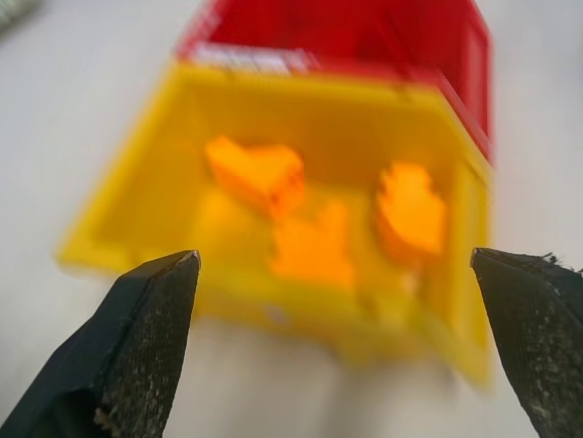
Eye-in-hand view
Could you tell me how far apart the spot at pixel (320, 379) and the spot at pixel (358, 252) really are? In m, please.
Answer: Just about 0.069 m.
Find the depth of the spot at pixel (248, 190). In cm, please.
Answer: I'd say 22.3 cm.
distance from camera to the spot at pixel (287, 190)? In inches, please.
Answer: 8.9 in, roughly.
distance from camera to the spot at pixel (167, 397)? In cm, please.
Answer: Estimated at 7.7 cm.
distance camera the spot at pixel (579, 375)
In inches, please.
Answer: Its depth is about 2.4 in.
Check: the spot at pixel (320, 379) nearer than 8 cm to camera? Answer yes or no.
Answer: No.
